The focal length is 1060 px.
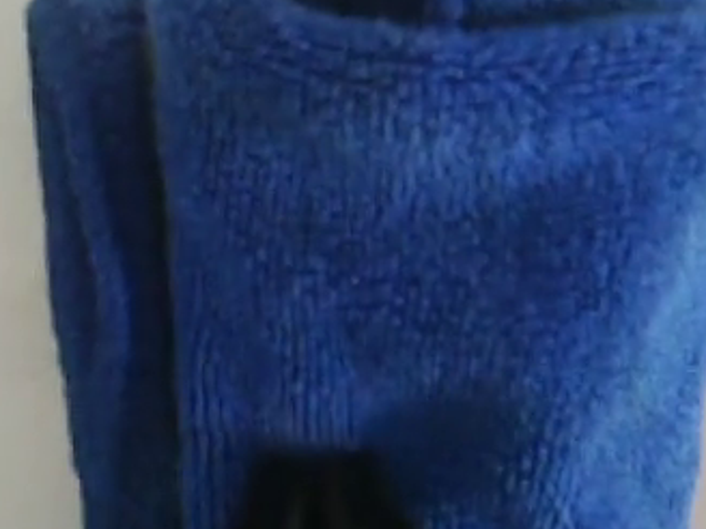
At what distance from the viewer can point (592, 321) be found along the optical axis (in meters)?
0.11

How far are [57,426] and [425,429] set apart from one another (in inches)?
2.63

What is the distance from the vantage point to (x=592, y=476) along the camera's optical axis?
0.12 m

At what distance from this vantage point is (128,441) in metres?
0.12

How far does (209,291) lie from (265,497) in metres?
0.02

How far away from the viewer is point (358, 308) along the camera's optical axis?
107 mm

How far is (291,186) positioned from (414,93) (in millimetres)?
15

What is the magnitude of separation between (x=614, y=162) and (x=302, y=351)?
0.04 meters

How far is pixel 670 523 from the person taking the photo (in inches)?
4.94

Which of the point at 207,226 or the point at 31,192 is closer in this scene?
the point at 207,226

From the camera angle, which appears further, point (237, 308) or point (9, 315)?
point (9, 315)

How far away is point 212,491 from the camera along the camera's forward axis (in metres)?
0.11

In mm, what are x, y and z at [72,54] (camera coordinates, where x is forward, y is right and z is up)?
(115, -31, 23)

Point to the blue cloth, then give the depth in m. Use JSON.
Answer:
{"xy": [474, 254], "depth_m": 0.106}

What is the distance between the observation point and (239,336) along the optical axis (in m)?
0.11

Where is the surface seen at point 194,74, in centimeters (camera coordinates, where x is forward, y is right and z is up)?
(10.5, -1.6, 1.9)

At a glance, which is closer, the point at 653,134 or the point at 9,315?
the point at 653,134

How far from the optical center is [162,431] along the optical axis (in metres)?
0.12
